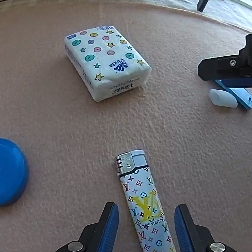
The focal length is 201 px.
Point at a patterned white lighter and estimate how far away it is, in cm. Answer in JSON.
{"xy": [145, 206], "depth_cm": 13.4}
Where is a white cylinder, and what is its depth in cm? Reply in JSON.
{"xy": [222, 97], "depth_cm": 19.3}
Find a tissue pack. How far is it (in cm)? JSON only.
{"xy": [106, 62], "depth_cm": 14.8}
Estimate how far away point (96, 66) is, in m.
0.144
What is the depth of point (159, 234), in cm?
13.0
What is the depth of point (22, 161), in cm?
12.0
